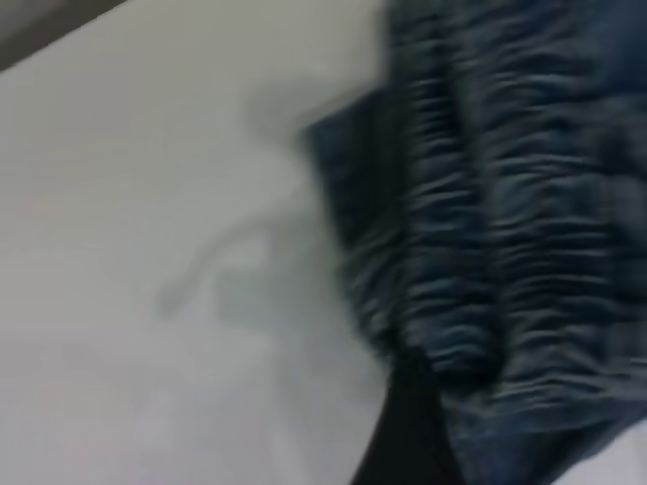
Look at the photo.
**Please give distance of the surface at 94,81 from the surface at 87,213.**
Straight line: 6.0 cm.

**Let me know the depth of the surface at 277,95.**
Around 27.9 cm.

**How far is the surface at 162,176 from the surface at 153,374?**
Around 9.0 cm.

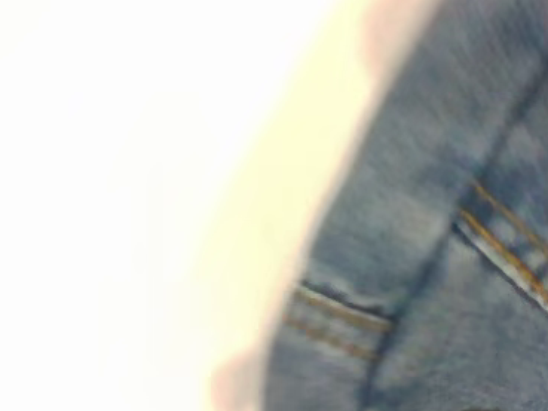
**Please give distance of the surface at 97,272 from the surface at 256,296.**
Straight line: 4.6 cm.

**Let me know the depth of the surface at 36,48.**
Around 26.4 cm.

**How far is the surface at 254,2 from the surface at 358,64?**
Around 3.3 cm.

